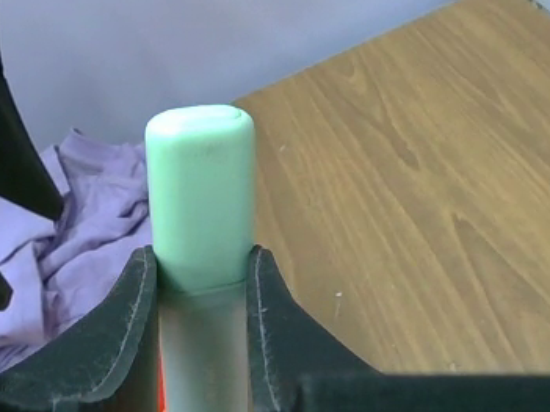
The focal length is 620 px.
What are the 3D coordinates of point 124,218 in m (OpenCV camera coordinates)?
(-0.116, 0.010, 0.468)

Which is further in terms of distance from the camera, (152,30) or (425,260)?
(152,30)

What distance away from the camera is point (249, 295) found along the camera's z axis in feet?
0.375

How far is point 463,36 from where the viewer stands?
51.4 cm

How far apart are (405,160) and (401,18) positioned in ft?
0.747

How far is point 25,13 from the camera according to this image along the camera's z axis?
0.527m

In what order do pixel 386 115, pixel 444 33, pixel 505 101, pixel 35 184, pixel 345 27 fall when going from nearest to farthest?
pixel 35 184
pixel 505 101
pixel 386 115
pixel 444 33
pixel 345 27

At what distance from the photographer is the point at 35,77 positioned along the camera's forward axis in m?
0.566

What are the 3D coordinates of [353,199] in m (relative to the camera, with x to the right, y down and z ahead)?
(0.054, -0.005, 0.435)

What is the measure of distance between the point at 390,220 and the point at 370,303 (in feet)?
0.211

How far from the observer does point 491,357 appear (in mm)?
327

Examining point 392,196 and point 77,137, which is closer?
point 392,196

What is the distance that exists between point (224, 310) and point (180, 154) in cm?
3.8

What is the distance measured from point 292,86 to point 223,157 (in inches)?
17.19

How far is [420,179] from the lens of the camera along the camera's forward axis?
426 millimetres

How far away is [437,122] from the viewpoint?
0.457 m

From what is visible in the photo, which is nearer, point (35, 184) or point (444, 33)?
point (35, 184)

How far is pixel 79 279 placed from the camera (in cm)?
43.7

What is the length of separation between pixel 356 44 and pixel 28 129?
0.338m

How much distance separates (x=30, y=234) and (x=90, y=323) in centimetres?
39.2

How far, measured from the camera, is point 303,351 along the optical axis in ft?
0.284

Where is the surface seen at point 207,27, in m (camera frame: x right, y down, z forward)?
(-0.064, -0.169, 0.571)

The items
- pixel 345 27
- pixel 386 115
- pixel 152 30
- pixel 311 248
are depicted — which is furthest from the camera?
pixel 345 27
